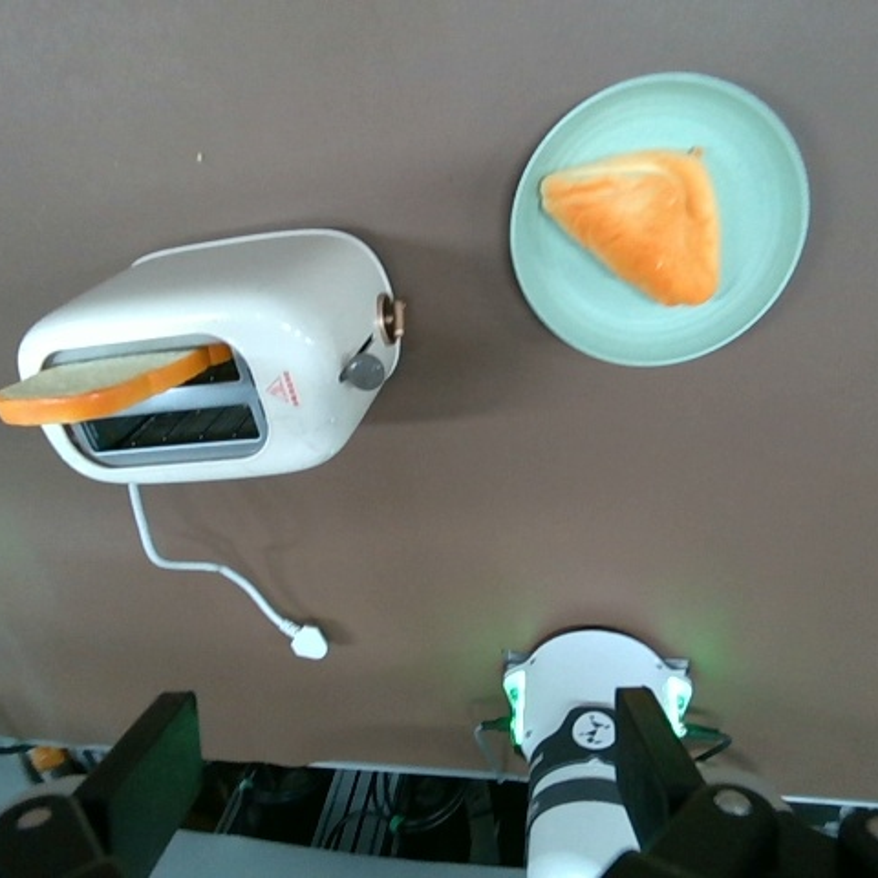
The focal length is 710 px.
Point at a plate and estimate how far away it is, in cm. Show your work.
Location: (663, 110)
Endpoints: (511, 219), (807, 219)
Size in the image = 807 − 511 = 296 px
True size ≈ 20.2 cm
Depth = focal length × true size / size in the image = 710 × 20.2 / 296 = 48.5 cm
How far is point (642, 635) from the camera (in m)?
0.70
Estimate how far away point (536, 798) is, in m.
0.60
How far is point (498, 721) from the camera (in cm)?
78.5
